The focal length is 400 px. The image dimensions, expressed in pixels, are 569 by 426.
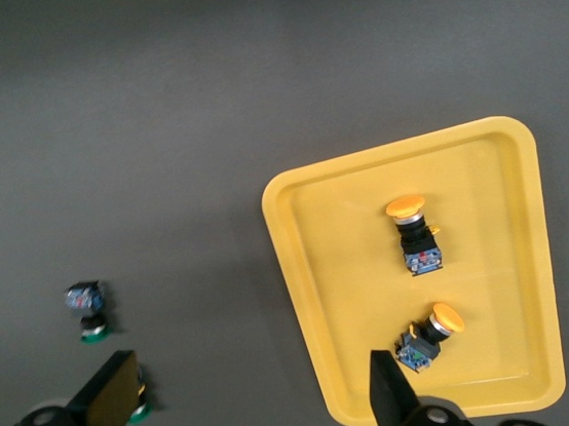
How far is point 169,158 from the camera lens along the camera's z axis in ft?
1.495

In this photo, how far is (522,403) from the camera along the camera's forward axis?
1.451ft

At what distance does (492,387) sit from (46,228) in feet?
1.932

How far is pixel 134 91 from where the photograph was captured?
440 mm

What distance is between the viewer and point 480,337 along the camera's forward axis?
17.99 inches

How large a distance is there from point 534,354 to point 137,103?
52.9 cm

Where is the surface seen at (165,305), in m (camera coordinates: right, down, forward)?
(-0.157, 0.122, 0.515)

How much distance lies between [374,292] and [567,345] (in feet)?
0.722

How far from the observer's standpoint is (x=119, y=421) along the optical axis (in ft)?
0.429

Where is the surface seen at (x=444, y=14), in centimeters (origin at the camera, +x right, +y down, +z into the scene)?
(14.7, -18.3, 37.4)

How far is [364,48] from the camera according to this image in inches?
15.45

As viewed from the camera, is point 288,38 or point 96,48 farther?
point 96,48

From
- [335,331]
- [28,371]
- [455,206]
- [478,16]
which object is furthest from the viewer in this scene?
[28,371]

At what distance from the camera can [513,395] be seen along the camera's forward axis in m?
0.450

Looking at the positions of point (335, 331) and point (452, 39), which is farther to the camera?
point (335, 331)

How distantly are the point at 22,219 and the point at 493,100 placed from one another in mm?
574

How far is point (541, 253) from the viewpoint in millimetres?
395
